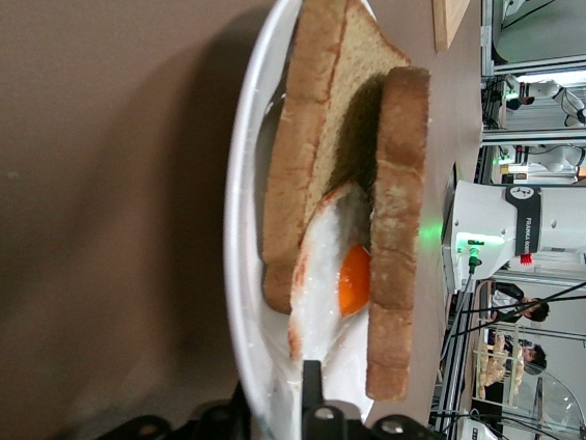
What depth does the camera see the fried egg at x=331, y=280 at?
Answer:
Maybe 17.0 cm.
What depth does the camera see the spot at x=59, y=147 at?
Answer:
Maybe 10.5 cm.
What depth does the camera see the spot at x=34, y=149 at?
Answer:
Maybe 10.0 cm.
